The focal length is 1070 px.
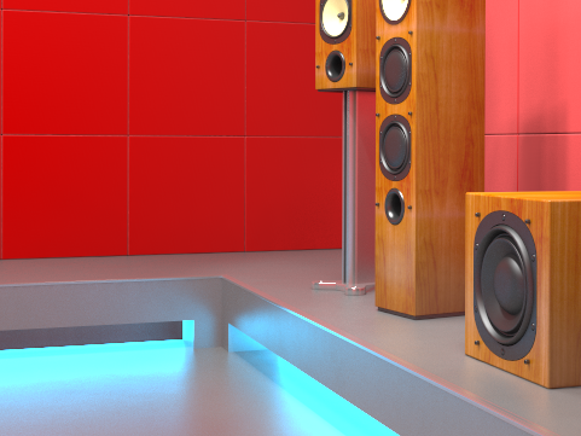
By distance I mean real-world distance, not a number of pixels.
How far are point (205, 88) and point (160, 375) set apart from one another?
1.57 meters

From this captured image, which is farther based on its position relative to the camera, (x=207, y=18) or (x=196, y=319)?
(x=207, y=18)

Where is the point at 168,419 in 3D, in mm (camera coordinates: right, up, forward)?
(-314, -520, 2840)

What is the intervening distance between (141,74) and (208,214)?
2.15ft

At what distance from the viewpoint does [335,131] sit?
475 centimetres

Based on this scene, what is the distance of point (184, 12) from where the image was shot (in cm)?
452

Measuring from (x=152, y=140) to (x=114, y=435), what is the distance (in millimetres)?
2022

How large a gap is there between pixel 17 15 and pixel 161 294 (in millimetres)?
1377

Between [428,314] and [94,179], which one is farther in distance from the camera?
[94,179]

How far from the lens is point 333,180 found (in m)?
4.77

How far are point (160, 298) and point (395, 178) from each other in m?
1.20

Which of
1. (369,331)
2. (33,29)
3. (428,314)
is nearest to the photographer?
(369,331)

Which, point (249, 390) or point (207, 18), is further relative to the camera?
point (207, 18)

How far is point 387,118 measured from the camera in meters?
2.93

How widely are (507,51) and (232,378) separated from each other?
1.35m

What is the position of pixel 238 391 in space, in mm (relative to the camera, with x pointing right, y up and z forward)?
(-148, -500, 3146)

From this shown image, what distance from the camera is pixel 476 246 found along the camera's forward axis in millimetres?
2302

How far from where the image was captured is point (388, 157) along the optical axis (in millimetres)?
2919

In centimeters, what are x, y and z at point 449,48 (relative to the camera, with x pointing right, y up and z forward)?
(43, 45, 284)

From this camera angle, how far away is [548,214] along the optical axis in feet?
6.61

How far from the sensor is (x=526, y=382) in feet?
6.89

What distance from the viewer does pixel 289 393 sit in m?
3.12

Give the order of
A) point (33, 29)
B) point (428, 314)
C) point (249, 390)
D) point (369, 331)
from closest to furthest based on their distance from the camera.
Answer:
point (369, 331) < point (428, 314) < point (249, 390) < point (33, 29)
